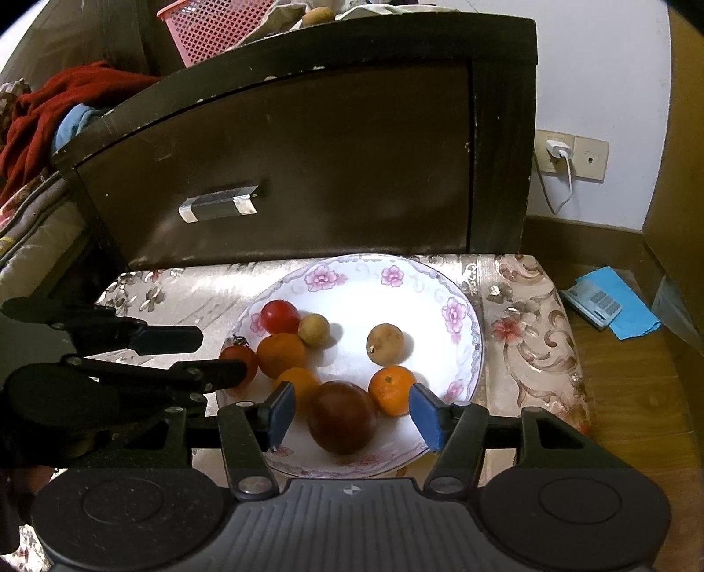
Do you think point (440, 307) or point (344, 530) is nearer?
point (344, 530)

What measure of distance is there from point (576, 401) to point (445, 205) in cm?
18.0

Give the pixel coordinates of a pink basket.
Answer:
[211,26]

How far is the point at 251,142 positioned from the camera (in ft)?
0.784

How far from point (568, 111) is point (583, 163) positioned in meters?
0.117

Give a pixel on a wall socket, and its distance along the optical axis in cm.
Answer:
[567,154], 45.7 cm

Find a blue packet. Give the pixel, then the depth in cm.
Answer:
(632,312), 51.7 cm

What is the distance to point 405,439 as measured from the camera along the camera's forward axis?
17.5 cm

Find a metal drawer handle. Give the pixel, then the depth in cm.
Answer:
(218,203), 26.9 cm

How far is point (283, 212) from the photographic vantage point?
28.7 cm

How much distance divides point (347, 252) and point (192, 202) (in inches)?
6.42

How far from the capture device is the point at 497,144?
0.199 metres

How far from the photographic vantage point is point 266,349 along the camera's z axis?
21.7 cm

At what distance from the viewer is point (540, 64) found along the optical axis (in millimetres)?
394

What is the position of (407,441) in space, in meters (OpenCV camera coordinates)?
(0.030, 0.074, 0.173)

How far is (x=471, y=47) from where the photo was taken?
0.495 ft

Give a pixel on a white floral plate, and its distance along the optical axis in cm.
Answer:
(457, 308), 21.5 cm

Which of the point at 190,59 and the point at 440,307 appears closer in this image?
the point at 440,307

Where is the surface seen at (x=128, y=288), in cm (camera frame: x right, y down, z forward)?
(-31.1, -2.9, 37.2)

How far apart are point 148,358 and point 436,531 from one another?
329 millimetres

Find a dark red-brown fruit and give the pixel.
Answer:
(341, 416)

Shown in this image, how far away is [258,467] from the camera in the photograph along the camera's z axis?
0.062 metres
